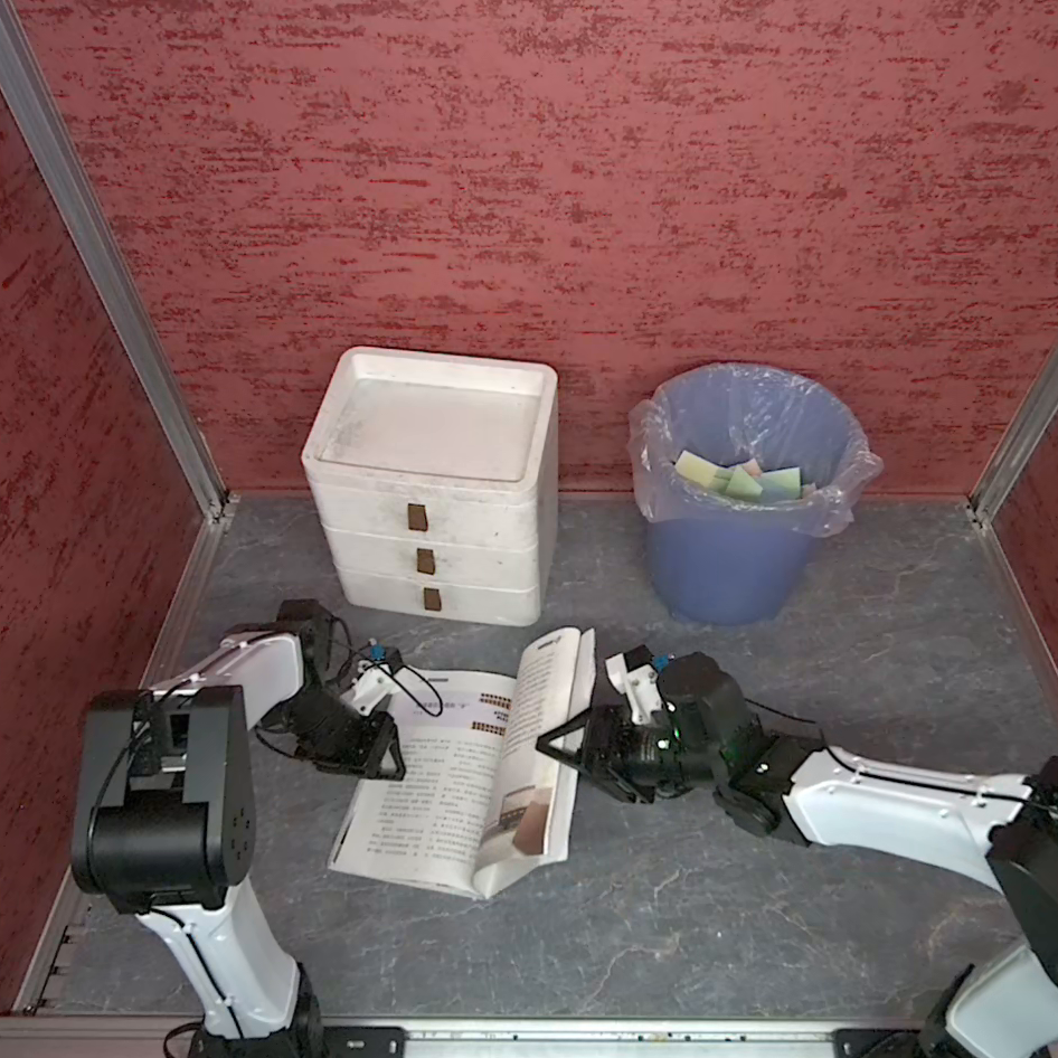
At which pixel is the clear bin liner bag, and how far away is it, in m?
(714, 414), 1.006 m
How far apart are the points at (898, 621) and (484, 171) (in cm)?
76.9
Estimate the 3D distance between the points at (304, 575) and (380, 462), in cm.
28.5
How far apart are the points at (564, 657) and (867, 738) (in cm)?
39.9
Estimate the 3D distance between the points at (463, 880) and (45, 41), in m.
0.936
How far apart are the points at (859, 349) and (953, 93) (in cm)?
31.0
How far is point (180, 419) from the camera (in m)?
1.130
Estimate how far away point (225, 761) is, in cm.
50.7
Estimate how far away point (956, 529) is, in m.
1.205
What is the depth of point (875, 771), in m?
0.593
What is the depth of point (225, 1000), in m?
0.596
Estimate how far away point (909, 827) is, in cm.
54.8
